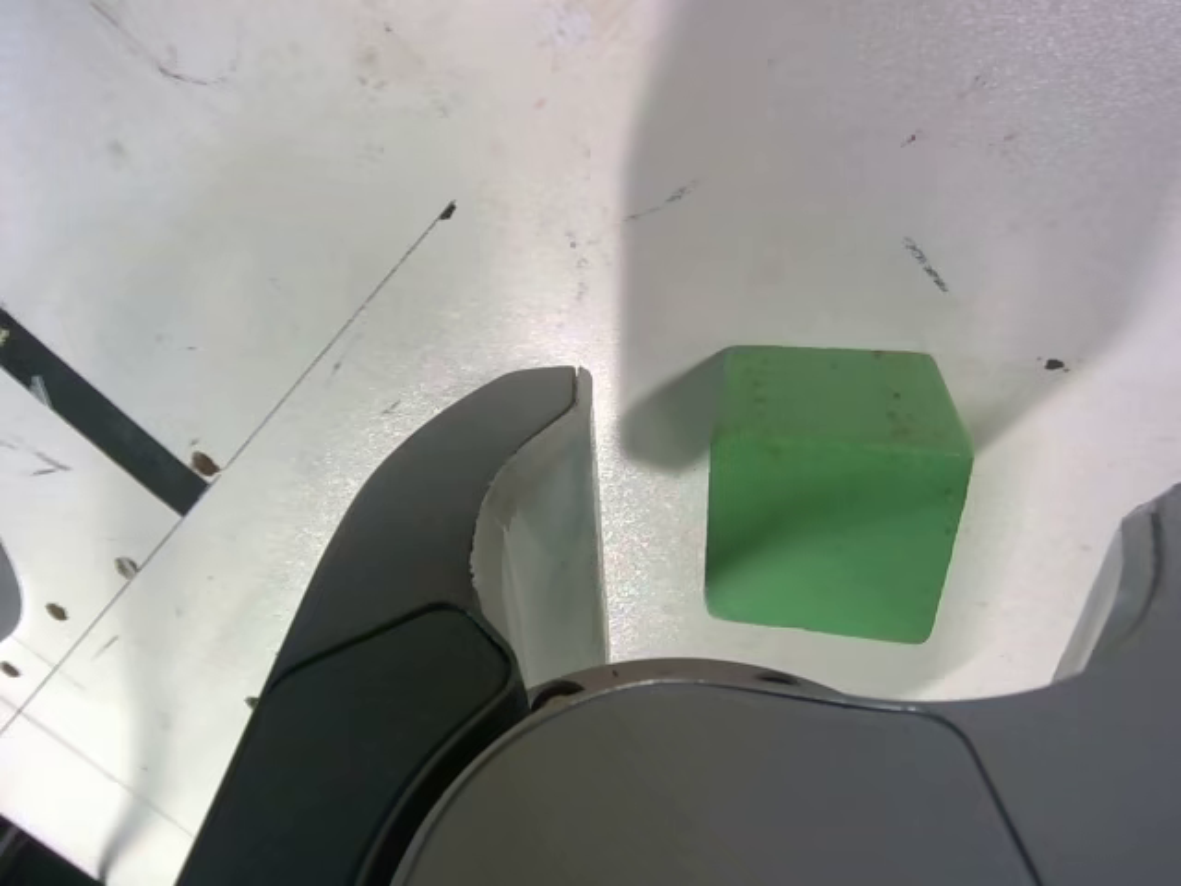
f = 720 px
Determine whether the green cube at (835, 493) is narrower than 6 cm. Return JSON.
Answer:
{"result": true}
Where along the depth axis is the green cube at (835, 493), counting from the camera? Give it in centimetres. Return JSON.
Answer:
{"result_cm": 11.1}
